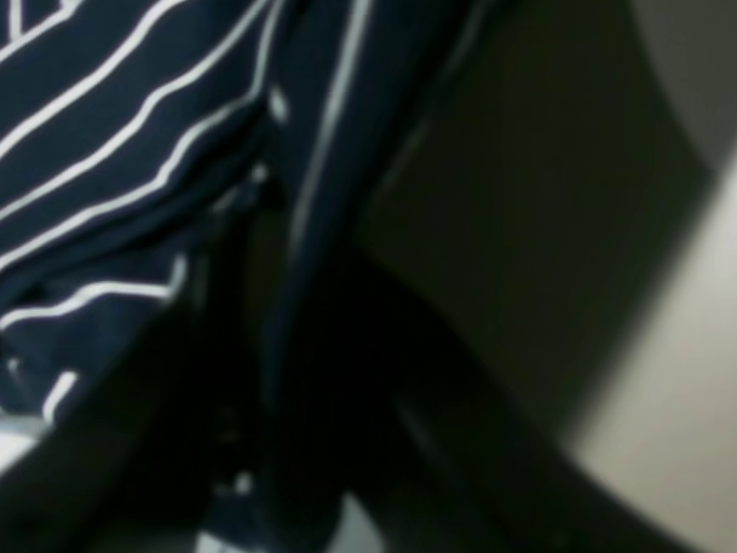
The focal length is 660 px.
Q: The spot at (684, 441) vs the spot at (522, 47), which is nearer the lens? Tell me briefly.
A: That's the spot at (684, 441).
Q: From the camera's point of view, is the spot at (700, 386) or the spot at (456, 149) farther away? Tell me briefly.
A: Looks like the spot at (456, 149).
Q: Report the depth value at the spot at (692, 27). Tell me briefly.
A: Its depth is about 14.8 cm.
